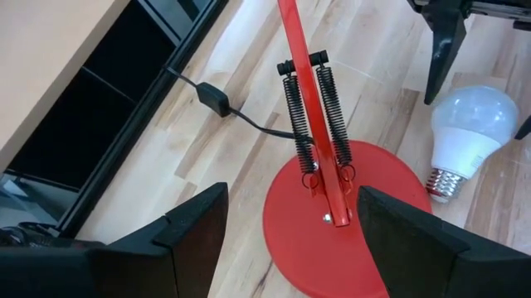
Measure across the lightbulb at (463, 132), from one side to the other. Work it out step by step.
Physical size ~ 7.7 cm
Edge pixels: (432, 165), (501, 92)
Size in pixels = sqrt((501 - 432)**2 + (165 - 92)**2) = 100 px
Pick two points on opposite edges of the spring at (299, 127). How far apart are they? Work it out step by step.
Physical size ~ 6.5 cm
Edge pixels: (289, 74), (309, 173)
Size in pixels = sqrt((309 - 289)**2 + (173 - 74)**2) = 101 px
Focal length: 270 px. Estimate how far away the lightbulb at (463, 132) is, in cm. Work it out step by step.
Distance from the camera = focal length * physical size / size in pixels = 270 * 7.7 / 100 = 20.8 cm
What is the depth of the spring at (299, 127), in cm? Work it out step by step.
Distance from the camera = focal length * physical size / size in pixels = 270 * 6.5 / 101 = 17.4 cm
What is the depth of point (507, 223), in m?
0.211
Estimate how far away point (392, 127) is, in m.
0.275
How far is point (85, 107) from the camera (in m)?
1.218
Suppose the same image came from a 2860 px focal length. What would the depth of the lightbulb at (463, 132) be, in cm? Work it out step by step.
Distance from the camera = focal length * physical size / size in pixels = 2860 * 7.7 / 100 = 220.2 cm
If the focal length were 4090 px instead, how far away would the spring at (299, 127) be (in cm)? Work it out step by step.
Distance from the camera = focal length * physical size / size in pixels = 4090 * 6.5 / 101 = 263.2 cm
